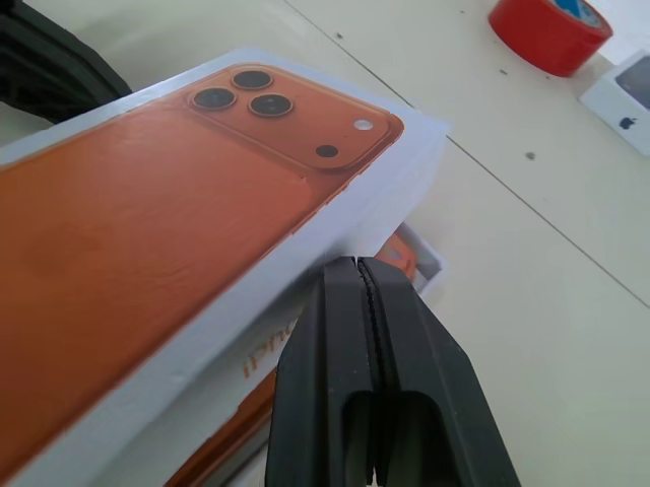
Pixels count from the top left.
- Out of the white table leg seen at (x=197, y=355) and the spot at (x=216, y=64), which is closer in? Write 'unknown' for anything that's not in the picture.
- unknown
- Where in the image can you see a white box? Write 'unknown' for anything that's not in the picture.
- (x=429, y=267)
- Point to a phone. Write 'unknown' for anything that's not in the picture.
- (x=398, y=247)
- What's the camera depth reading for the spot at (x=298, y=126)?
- 0.126 m
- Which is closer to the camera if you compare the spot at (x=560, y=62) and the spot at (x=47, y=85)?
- the spot at (x=47, y=85)
